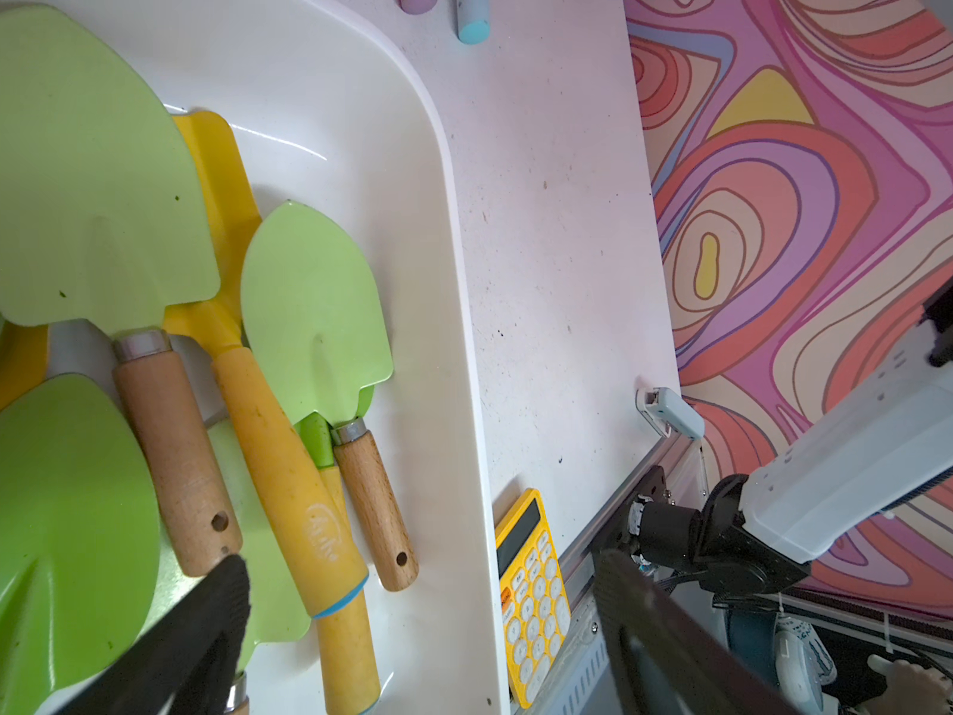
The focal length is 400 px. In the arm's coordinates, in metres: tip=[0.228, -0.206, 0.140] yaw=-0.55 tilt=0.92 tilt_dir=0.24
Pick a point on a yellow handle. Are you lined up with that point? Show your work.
Yellow handle: pixel (314, 540)
Going straight down, the gripper lands at: (297, 521)
Offset right in the image ~ 0.005 m
Offset up in the image ~ -0.006 m
Image right, in the arm's axes = (cos(yaw), sin(yaw)) = (cos(-0.55), sin(-0.55)) = (0.853, -0.523)
Image up, in the arm's axes = (-sin(yaw), cos(yaw)) = (0.523, 0.853)
Move = offset right * image right + offset up * image up = 0.005 * (0.853, -0.523) + (-0.006) * (0.523, 0.853) = (0.001, -0.008) m
Goal = tip + move = (0.228, -0.206) + (0.001, -0.008) = (0.229, -0.214) m
Length of the move = sqrt(0.001**2 + (-0.008)**2) = 0.008 m
Lined up (within 0.02 m)? 0.008 < 0.02, so yes
